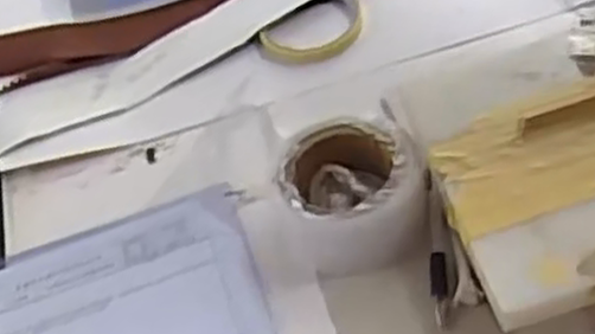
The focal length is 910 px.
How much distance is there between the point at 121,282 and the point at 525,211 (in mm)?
276

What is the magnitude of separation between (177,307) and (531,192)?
0.791 ft

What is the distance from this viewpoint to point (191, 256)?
621 mm

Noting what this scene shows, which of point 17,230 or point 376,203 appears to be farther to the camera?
point 17,230

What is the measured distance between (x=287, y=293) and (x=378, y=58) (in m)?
0.218

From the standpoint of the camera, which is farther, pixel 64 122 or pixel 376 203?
pixel 64 122

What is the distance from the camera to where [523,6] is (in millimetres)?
729

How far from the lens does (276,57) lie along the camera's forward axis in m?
0.733

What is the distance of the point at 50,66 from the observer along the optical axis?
0.754 meters

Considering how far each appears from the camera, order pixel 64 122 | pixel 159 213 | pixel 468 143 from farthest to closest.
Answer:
pixel 64 122 > pixel 159 213 > pixel 468 143

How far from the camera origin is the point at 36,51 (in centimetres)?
75.3

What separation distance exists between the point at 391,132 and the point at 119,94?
25.1cm

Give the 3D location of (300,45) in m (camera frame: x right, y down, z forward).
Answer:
(0.003, -0.098, 0.736)

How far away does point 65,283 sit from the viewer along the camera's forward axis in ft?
2.059

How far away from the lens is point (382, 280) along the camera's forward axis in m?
0.579

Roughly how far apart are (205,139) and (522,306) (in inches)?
11.97

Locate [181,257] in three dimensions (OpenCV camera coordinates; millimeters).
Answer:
(-78, 62, 622)

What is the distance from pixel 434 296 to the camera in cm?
56.5

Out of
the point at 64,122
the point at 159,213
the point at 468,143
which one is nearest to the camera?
the point at 468,143

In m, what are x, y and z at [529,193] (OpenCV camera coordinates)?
(0.137, 0.016, 0.527)

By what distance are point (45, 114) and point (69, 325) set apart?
0.193 metres

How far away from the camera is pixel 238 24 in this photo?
2.480 feet
